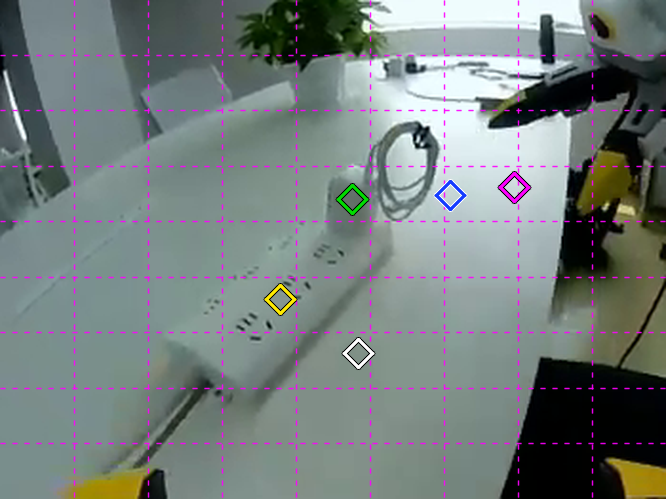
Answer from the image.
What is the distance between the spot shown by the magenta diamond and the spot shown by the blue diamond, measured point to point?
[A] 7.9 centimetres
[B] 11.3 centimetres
A
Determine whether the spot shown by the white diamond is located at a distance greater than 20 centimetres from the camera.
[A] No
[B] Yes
B
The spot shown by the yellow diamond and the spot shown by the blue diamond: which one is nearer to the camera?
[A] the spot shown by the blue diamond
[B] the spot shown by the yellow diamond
B
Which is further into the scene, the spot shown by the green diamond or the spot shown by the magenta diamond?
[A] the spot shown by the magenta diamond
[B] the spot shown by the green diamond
A
